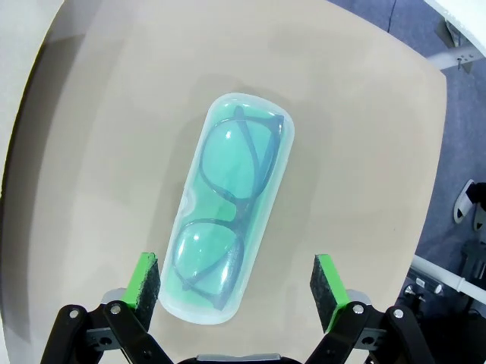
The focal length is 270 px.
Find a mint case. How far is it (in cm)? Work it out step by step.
Location: (231, 208)
Endpoints: (181, 196), (266, 223)
Apparent span = √((266 − 181)² + (223 − 196)²) = 89 px
Physical span ≈ 6.6 cm
Depth = focal length × physical span / apparent span = 270 × 6.6 / 89 = 20.0 cm
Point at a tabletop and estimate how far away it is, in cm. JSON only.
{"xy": [91, 190], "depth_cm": 18.4}
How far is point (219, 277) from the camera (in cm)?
19.0
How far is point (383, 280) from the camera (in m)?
0.23
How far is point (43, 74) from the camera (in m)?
0.17
